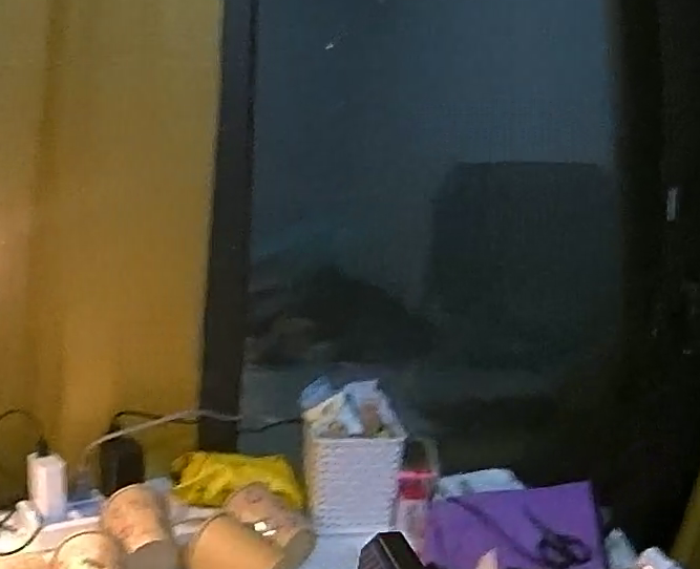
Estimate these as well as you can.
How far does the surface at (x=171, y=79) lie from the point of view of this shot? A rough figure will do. Around 59 centimetres.
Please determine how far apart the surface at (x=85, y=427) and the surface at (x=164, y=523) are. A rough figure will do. Around 16 centimetres, point to point.
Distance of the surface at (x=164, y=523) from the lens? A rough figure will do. Looks like 56 centimetres.
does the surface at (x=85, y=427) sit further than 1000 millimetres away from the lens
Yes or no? no
